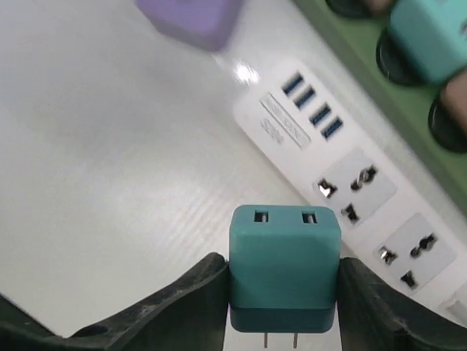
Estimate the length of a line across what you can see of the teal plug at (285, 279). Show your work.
Real size ~ 5.1 cm
Edges: (285, 206), (285, 332)
Size in the image = 332 - 206 = 126 px
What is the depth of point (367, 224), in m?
0.203
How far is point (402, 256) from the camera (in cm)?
20.4
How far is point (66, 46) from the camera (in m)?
0.229
